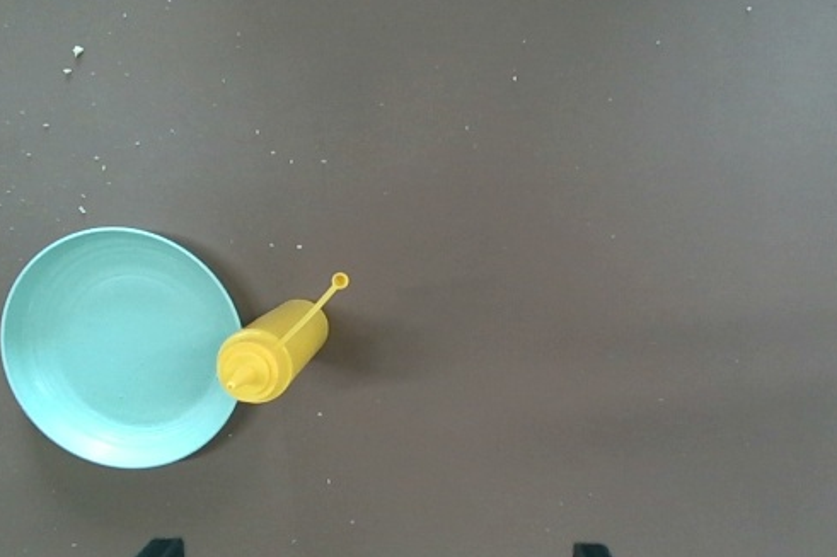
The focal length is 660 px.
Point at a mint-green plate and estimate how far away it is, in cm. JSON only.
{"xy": [115, 324], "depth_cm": 54.4}
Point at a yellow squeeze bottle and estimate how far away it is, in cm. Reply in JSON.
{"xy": [266, 353], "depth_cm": 39.5}
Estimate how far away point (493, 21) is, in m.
0.51
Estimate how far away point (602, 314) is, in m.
0.54
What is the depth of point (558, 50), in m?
0.51
